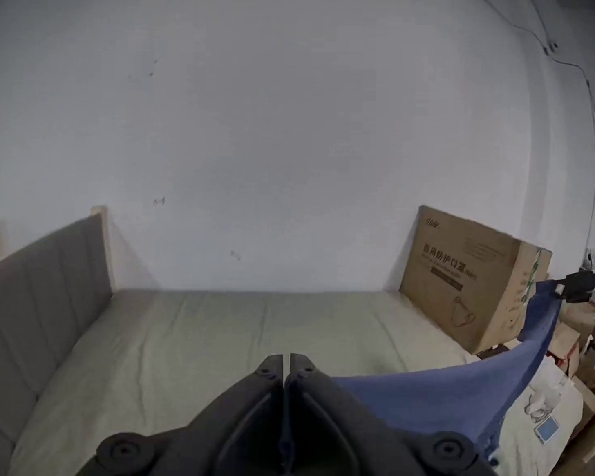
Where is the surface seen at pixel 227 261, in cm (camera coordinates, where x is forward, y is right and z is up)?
(95.1, -29.9, -9.8)

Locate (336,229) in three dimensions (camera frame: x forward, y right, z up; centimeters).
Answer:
(103.9, 17.4, 4.0)

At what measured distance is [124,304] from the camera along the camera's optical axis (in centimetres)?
78.4

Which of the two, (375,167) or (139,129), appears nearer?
(139,129)

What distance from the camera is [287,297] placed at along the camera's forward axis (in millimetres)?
1068

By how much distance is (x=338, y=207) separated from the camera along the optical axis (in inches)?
39.89

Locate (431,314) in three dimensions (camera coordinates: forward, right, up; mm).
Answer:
(969, 655, -353)

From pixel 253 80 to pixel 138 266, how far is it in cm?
91.0

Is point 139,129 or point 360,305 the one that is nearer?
point 139,129

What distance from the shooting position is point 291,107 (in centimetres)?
84.8

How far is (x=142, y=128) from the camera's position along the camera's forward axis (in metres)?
0.72

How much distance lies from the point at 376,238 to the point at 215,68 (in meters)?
1.04

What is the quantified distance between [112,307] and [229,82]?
40.81 inches

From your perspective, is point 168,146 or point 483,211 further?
point 483,211

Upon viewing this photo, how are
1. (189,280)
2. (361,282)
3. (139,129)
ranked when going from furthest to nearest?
1. (361,282)
2. (189,280)
3. (139,129)

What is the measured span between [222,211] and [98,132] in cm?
65.0

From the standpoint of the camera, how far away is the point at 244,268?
98.1 cm

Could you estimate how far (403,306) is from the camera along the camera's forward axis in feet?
3.66

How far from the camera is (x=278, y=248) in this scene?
99.5 cm

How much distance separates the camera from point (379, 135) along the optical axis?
3.178ft

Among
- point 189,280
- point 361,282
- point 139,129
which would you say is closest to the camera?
point 139,129

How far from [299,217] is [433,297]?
742 millimetres

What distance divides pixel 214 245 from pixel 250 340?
16.29 inches
